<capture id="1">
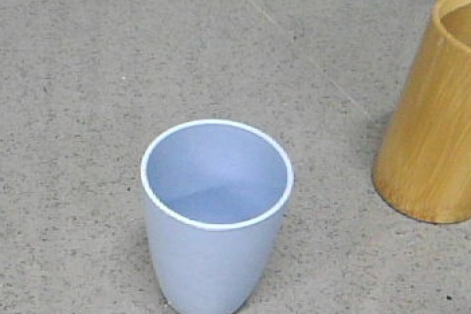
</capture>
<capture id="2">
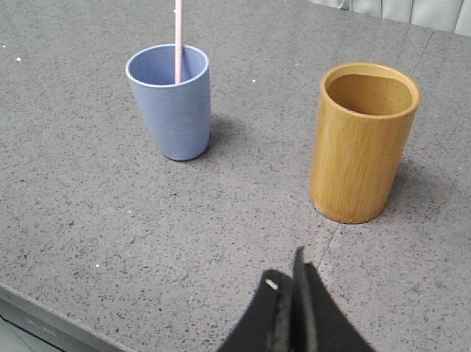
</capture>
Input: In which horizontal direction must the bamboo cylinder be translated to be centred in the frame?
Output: Left
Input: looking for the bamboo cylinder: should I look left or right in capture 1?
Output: Right
